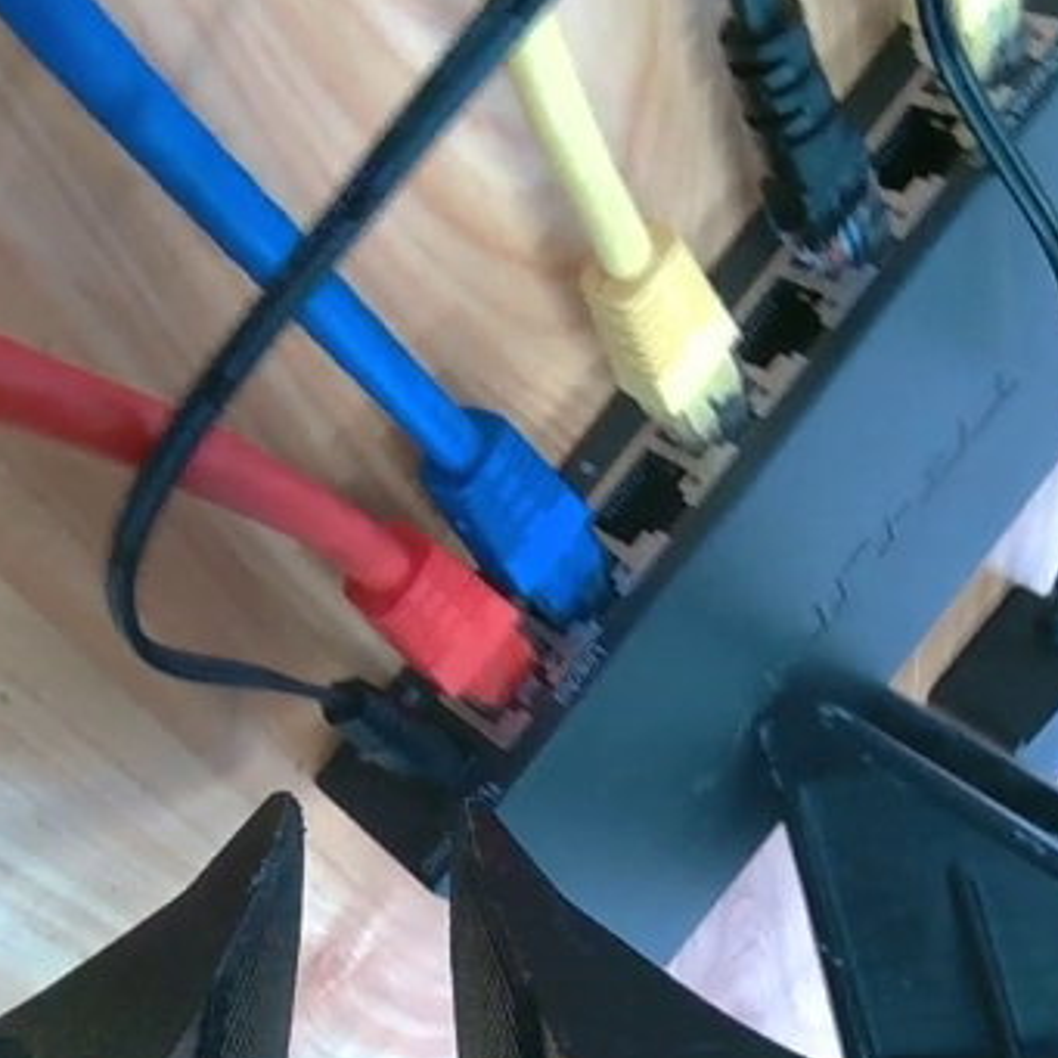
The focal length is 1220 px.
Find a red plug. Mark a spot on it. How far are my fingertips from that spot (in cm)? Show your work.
Where the fingertips would meet: at (371, 833), depth ≈ 14.9 cm
Red plug: at (445, 618), depth ≈ 13.9 cm
Ahead = object depth − fingertip depth = 13.9 − 14.9 = -1.0 cm
Right of the fingertips ≈ 0.8 cm
Down from the fingertips ≈ -2.6 cm
Distance = √(ahead² + right² + down²) = √((-1.0)² + 0.8² + (-2.6)²) = 2.9 cm
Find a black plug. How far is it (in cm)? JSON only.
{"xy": [826, 206], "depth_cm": 15.0}
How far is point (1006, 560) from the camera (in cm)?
33.0
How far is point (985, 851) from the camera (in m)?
0.18
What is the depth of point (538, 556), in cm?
14.5
